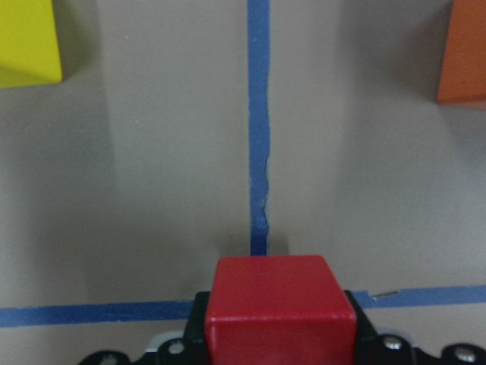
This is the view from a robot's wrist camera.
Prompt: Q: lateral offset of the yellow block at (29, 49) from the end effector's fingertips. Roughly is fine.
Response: left: 4 in

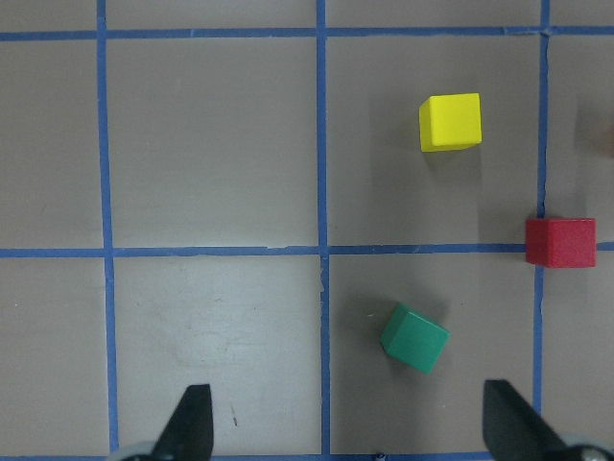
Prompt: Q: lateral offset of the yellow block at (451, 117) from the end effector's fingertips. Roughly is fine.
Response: right: 5 in

